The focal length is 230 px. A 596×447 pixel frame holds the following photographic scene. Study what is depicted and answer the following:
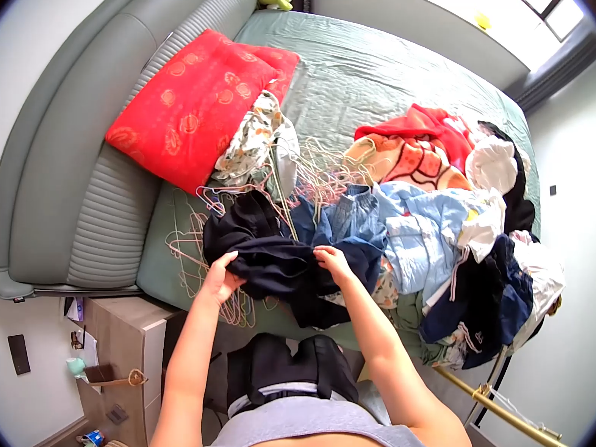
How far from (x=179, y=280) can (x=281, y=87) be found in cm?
89.1

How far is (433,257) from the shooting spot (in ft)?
2.211

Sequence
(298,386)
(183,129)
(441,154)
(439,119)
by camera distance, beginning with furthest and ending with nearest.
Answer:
1. (439,119)
2. (441,154)
3. (183,129)
4. (298,386)

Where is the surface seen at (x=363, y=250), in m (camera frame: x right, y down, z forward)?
(0.209, 0.087, 0.724)

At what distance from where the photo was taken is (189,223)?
0.864 metres

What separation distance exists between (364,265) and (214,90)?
0.797m

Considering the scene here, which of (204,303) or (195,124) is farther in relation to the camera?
(195,124)

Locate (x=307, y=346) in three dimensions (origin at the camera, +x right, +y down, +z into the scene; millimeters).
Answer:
(29, 370, 635)

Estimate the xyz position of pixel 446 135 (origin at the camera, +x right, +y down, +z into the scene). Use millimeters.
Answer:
(660, -388, 824)

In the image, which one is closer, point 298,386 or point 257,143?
point 298,386

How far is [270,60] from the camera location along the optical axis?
853 millimetres

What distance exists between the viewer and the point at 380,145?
794mm

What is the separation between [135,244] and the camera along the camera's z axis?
0.721 m

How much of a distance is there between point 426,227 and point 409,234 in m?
0.069

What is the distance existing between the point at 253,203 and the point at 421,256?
1.914ft

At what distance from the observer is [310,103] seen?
0.944 m

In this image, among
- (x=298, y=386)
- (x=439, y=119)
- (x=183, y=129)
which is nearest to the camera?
(x=298, y=386)

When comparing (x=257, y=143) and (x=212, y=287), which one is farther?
(x=257, y=143)

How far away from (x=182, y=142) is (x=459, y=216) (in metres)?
0.976

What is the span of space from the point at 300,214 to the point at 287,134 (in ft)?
1.097

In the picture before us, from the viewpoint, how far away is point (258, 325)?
86.1 centimetres

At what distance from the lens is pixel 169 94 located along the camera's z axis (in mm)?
600

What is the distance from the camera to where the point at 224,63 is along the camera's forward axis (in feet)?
2.416
